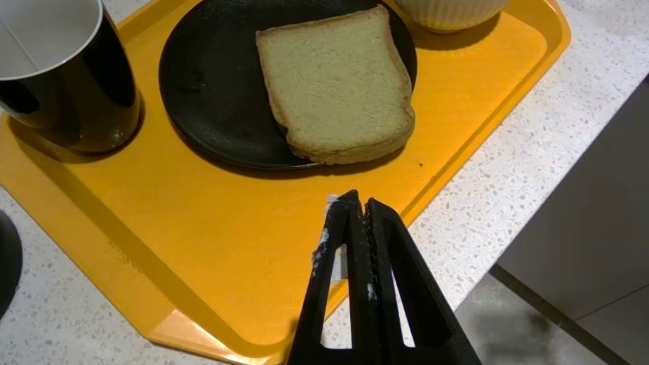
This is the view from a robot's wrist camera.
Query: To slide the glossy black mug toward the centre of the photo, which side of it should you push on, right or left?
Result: left
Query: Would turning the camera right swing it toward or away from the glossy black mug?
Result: away from
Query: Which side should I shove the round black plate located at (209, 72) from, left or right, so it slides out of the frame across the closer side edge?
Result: right
